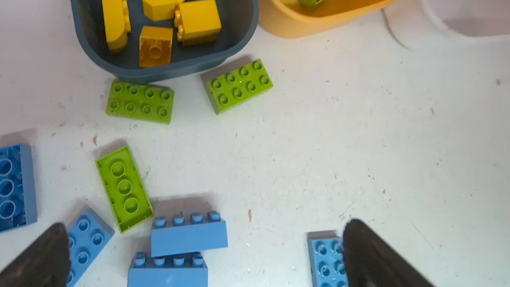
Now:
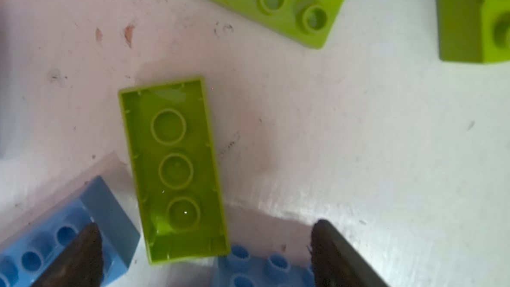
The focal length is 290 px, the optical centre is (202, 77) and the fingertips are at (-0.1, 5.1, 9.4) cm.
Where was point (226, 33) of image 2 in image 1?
[135, 128]
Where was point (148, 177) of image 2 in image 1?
[112, 193]
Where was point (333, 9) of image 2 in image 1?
[169, 108]
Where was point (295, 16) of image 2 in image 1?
[157, 114]
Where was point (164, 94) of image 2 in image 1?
[114, 156]
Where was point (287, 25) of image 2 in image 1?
[155, 118]
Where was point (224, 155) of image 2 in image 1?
[145, 178]
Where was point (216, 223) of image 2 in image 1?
[146, 205]
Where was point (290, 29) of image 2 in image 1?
[157, 119]
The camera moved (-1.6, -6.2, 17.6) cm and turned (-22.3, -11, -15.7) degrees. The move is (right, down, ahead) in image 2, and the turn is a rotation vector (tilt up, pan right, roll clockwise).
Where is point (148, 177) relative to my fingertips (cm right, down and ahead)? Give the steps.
Match in image 1: (112, 193)
Lens distortion: small, but non-square pixels can throw off triangulation
Depth by eye ~ 11.1 cm
Right of the camera ~ -2.1 cm
Down from the camera ~ 3.6 cm
Offset = (right, down, depth) - fingertips = (-2.1, 3.6, 11.1) - (-0.1, 5.1, 9.4) = (-2.0, -1.5, 1.7) cm
Between the fingers? no
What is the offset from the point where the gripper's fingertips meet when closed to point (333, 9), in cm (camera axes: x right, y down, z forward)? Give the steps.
Match in image 1: (169, 108)
Lens distortion: small
Without the rotation = (169, 108) rotated by (22.3, 11, 15.7) degrees = (233, -9)
Disparity in x = 233 - 333 = -100 px
Pixels from centre = 233 - 202 = 31 px
Depth = (focal length * move right - pixels from centre * move ahead) / disparity = (290 * (-1.6) - 31 * 17.6) / (-100) = (-464 - 545.6) / (-100) = -1009.6 / (-100) = 10.1 cm
Right of the camera ~ 4.6 cm
Down from the camera ~ -2.2 cm
Offset = (right, down, depth) - fingertips = (4.6, -2.2, 10.1) - (-0.1, 5.1, 9.4) = (4.7, -7.3, 0.7) cm
Between the fingers? no
